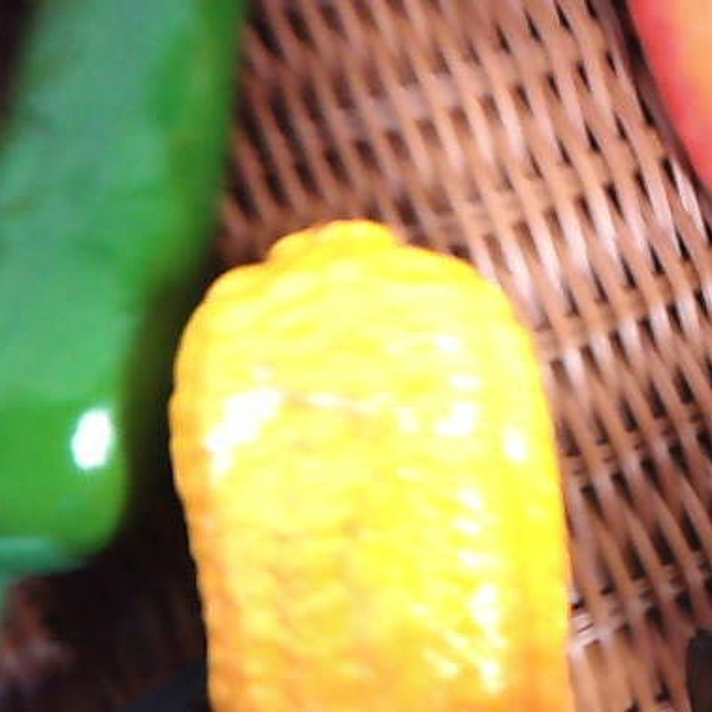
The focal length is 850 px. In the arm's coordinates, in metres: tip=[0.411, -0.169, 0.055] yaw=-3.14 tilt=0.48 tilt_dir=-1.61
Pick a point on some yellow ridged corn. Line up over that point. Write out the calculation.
Yellow ridged corn: at (373, 603)
Going straight down, the gripper lands at: (479, 658)
Offset right in the picture ≈ -0.012 m
Offset up in the picture ≈ 0.010 m
Picture right, in the arm's axes = (cos(yaw), sin(yaw)) = (cos(-3.14), sin(-3.14)) = (-1.000, -0.002)
Picture up, in the arm's axes = (-sin(yaw), cos(yaw)) = (0.002, -1.000)
Move = offset right × picture right + offset up × picture up = -0.012 × (-1.000, -0.002) + 0.010 × (0.002, -1.000) = (0.012, -0.010) m
New position = tip + move = (0.411, -0.169) + (0.012, -0.010) = (0.423, -0.179) m
Length of the move = √(0.012² + (-0.010)²) = 0.016 m
Lined up before the move (within 0.02 m)? 0.016 < 0.02, so yes
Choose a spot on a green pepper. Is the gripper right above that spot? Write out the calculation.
Green pepper: at (64, 321)
Going straight down, the gripper lands at: (479, 658)
Offset right in the picture ≈ -0.052 m
Offset up in the picture ≈ 0.045 m
Picture right, in the arm's axes = (cos(yaw), sin(yaw)) = (cos(-3.14), sin(-3.14)) = (-1.000, -0.002)
Picture up, in the arm's axes = (-sin(yaw), cos(yaw)) = (0.002, -1.000)
Move = offset right × picture right + offset up × picture up = -0.052 × (-1.000, -0.002) + 0.045 × (0.002, -1.000) = (0.052, -0.045) m
New position = tip + move = (0.411, -0.169) + (0.052, -0.045) = (0.463, -0.214) m
Length of the move = √(0.052² + (-0.045)²) = 0.069 m
Lined up (within 0.02 m)? 0.069 ≥ 0.02, so no
